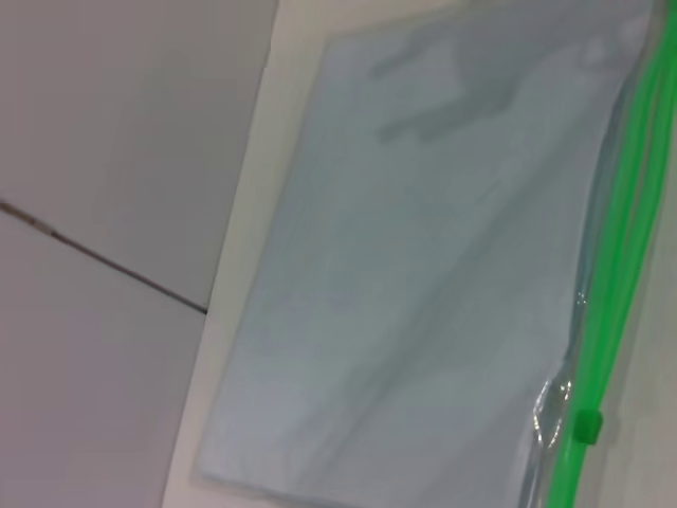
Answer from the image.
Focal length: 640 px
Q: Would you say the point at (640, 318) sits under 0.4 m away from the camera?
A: Yes.
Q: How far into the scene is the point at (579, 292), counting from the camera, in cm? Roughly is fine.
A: About 28 cm.
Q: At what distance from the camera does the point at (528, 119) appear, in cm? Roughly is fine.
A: About 34 cm.
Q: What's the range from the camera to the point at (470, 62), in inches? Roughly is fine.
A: About 15 in.
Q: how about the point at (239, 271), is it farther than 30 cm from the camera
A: Yes.
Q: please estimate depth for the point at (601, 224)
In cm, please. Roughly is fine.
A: About 29 cm.
